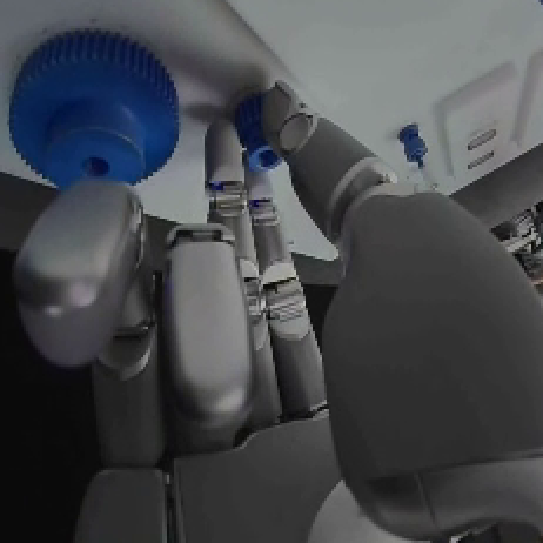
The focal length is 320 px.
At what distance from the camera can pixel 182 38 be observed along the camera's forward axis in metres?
0.090

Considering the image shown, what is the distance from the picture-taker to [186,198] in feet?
0.569

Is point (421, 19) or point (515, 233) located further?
point (515, 233)

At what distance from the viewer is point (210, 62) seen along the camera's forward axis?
102mm

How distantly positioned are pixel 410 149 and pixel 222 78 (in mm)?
113

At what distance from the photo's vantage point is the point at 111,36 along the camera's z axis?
3.13 inches

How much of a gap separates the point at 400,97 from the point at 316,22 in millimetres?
73

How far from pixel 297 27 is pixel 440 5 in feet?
0.181

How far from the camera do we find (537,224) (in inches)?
46.29

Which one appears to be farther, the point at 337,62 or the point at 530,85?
the point at 530,85

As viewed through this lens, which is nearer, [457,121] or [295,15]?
[295,15]

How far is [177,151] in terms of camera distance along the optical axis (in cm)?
13.8

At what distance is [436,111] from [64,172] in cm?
18.3

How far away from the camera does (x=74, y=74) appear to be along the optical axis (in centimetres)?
7.6

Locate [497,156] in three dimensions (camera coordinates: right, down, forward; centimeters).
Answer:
(19.2, -7.8, 21.8)

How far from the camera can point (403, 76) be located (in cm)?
12.2

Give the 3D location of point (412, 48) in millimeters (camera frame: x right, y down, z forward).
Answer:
(55, -72, 105)

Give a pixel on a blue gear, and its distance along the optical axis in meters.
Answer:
(92, 102), 0.084 meters
